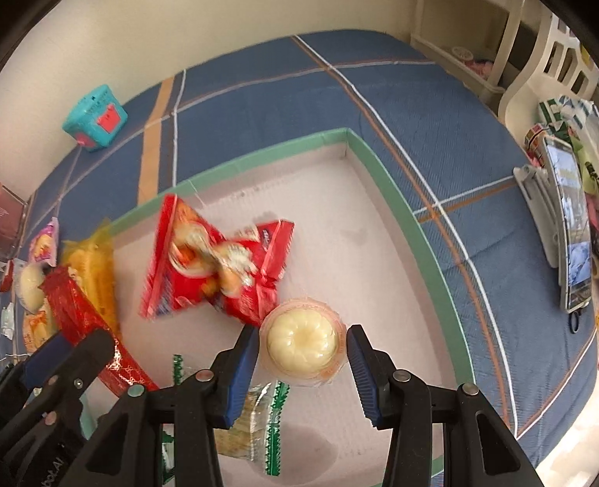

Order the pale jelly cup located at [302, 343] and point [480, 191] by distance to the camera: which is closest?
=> pale jelly cup located at [302, 343]
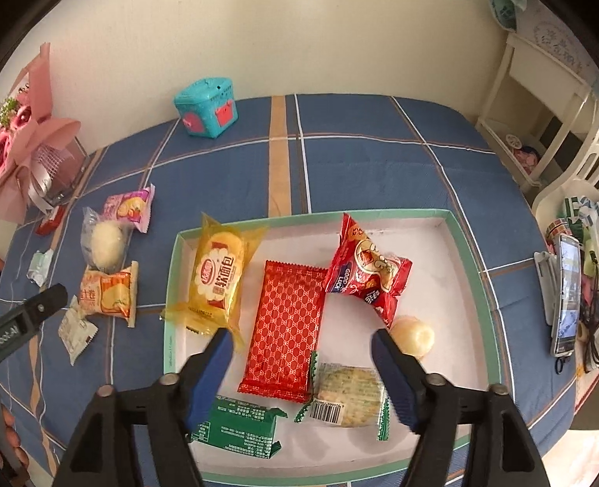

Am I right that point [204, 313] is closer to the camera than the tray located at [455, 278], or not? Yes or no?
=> yes
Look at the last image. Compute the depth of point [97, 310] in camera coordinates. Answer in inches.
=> 7.2
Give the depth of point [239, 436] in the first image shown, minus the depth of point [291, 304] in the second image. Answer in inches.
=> -4.1
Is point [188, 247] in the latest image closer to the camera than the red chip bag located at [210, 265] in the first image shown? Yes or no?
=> no
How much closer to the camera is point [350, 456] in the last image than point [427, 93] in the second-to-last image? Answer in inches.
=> 3.1
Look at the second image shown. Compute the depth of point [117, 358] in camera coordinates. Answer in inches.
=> 7.1
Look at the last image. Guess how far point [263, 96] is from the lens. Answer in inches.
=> 16.1
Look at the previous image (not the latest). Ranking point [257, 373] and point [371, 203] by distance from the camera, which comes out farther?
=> point [371, 203]
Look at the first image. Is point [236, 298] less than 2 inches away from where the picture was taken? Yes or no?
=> no
